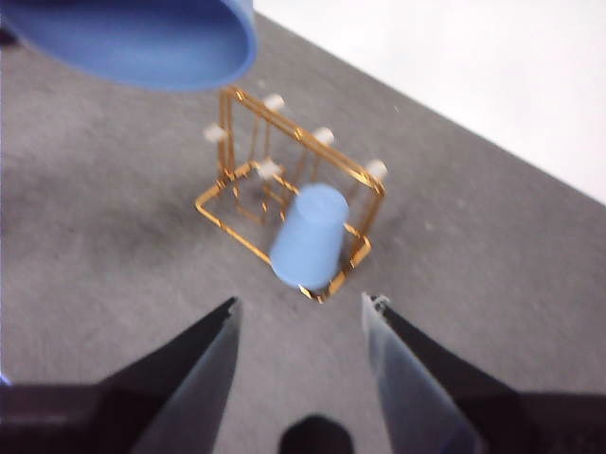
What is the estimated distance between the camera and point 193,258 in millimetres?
542

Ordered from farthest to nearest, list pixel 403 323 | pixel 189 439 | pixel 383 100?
pixel 383 100
pixel 403 323
pixel 189 439

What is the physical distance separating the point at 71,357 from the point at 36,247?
152 mm

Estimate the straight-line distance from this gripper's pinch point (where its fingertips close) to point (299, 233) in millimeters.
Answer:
312

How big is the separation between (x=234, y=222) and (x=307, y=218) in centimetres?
19.0

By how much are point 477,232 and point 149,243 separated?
1.559 ft

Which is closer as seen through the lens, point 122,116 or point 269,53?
point 122,116

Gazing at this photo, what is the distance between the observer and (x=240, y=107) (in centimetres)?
74.0

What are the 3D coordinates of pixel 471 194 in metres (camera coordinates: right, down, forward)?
(0.265, -0.052, 0.707)

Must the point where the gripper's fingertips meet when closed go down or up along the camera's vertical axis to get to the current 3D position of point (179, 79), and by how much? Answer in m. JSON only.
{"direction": "up", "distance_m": 0.122}

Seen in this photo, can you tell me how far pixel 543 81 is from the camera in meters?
0.69

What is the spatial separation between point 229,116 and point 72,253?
25.1cm

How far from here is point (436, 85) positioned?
0.80 metres

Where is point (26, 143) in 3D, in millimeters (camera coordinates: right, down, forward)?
(-401, -117, 607)

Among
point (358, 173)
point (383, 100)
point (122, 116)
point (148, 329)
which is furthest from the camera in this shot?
point (383, 100)

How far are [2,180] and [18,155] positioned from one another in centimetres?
4.7

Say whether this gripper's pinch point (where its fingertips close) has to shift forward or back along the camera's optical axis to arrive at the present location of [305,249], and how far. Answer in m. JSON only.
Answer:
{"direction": "forward", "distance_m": 0.321}

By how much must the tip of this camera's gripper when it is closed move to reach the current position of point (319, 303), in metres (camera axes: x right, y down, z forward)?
(0.011, 0.072, 0.403)

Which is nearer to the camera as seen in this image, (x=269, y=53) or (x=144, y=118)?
(x=144, y=118)

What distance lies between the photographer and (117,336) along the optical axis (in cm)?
46.8

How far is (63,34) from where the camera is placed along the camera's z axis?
25.6cm

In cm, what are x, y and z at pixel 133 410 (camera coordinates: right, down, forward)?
(-2.6, 2.7, 6.3)

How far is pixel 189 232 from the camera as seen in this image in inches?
22.26

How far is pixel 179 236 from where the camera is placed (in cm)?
55.8

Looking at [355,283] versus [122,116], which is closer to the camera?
[355,283]

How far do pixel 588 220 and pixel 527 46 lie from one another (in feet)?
1.00

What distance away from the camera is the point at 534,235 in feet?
2.21
